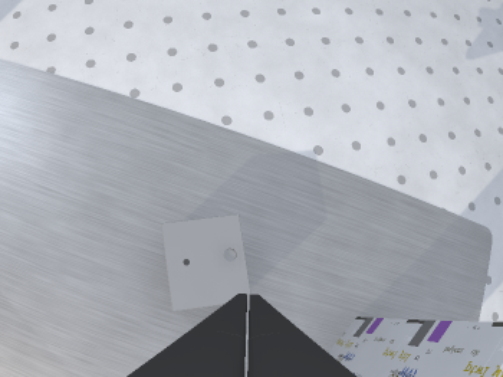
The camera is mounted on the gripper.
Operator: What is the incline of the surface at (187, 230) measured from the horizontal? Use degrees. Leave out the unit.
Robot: 0
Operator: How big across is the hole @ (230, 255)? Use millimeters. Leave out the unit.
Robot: 9
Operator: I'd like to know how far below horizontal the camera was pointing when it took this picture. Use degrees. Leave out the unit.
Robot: 72
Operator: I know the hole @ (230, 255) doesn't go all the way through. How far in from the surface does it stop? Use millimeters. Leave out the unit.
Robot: 4
